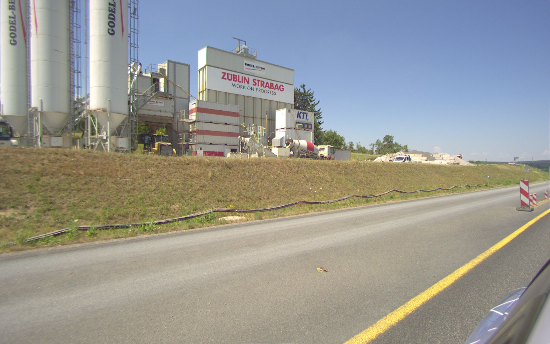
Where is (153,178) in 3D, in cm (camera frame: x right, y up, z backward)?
(-492, -39, -1188)

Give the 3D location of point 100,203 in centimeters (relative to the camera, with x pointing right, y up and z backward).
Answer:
(-572, -110, -952)

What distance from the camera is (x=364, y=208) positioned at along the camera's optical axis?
11488 millimetres

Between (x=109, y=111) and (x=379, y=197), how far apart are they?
2165 centimetres

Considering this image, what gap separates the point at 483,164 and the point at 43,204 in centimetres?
6072

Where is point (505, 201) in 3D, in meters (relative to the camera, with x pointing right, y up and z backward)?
(11.86, -1.57, -14.39)

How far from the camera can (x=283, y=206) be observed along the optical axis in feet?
37.0

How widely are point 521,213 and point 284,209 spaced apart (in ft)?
27.5

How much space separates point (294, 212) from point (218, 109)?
2820cm

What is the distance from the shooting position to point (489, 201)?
46.1 feet

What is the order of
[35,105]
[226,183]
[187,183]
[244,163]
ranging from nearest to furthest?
[187,183] < [226,183] < [244,163] < [35,105]

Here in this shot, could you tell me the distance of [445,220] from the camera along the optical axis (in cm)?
854

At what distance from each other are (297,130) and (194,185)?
108ft

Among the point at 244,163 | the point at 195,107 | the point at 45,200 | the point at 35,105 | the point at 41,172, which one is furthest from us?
the point at 195,107

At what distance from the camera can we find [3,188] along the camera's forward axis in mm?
8572

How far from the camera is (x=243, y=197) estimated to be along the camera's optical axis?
13149mm

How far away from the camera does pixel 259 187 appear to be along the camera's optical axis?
14.5 metres

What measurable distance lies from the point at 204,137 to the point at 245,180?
22.1 metres

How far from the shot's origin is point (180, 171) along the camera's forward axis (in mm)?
13050

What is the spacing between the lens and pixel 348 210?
10.9 m

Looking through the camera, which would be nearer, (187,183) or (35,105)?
(187,183)

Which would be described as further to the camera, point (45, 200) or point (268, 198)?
point (268, 198)

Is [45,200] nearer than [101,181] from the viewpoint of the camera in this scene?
Yes
